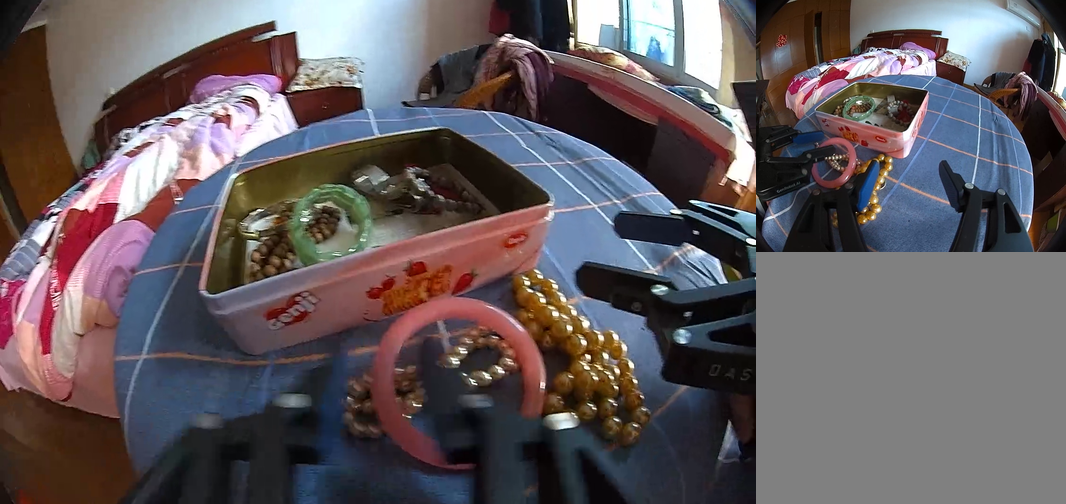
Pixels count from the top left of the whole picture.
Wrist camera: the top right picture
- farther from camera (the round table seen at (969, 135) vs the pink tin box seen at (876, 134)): round table
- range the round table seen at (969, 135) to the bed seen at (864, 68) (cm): 86
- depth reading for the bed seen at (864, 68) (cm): 76
